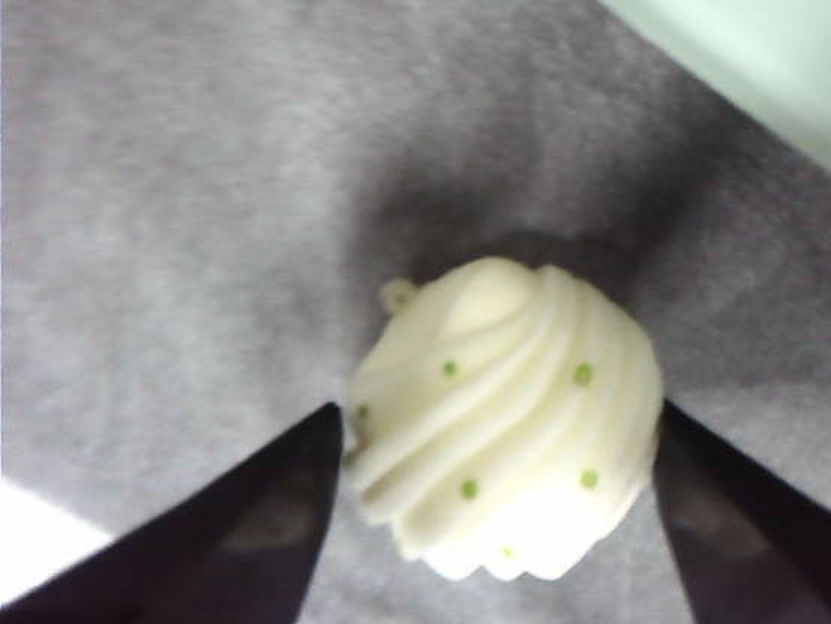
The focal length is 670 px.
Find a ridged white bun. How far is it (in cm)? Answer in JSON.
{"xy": [504, 399], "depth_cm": 9.6}
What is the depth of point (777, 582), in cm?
7.6
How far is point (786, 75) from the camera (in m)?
0.081
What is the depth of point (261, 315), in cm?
13.0
